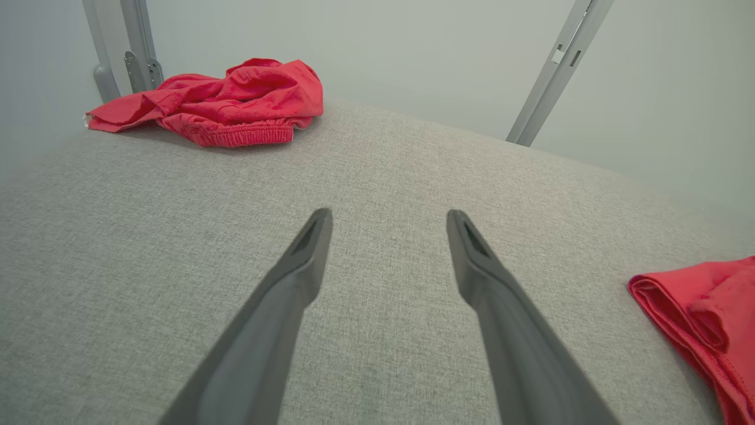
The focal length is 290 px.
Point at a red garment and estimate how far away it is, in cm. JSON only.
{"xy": [242, 110], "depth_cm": 26.7}
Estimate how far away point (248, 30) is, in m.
0.682
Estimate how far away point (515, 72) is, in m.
0.667
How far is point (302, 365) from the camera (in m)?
0.157
